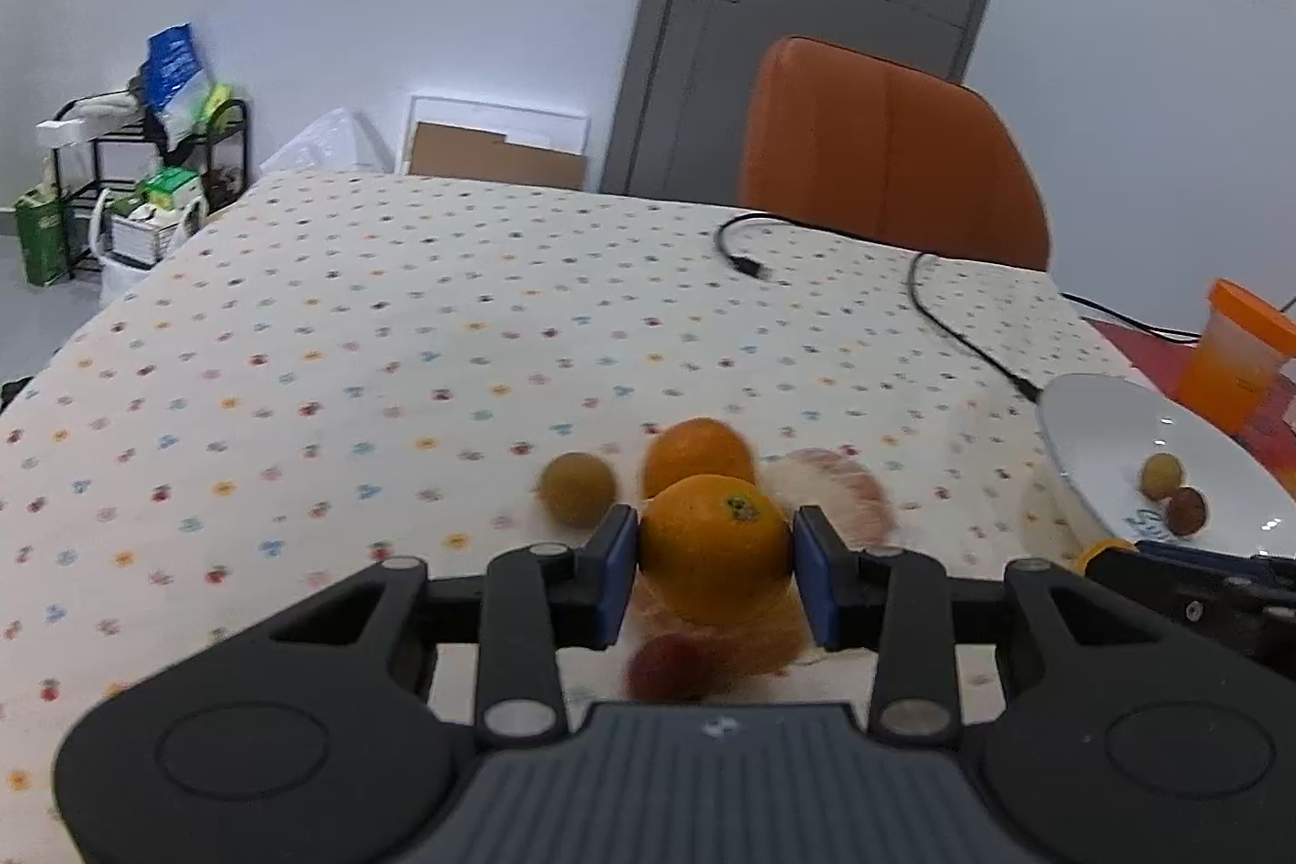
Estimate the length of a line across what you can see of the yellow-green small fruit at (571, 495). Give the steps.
Physical size ≈ 2.6 cm
Edge pixels: (552, 518), (601, 459)
Apparent size = sqrt((601 - 552)^2 + (518 - 459)^2) = 77 px
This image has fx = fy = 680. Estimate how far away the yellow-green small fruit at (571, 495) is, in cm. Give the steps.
Distance = focal length * physical size / apparent size = 680 * 2.6 / 77 = 23.0 cm
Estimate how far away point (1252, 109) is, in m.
0.789
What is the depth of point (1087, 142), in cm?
120.8
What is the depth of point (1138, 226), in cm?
107.2
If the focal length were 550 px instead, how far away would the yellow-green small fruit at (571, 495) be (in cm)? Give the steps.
Distance = focal length * physical size / apparent size = 550 * 2.6 / 77 = 18.6 cm
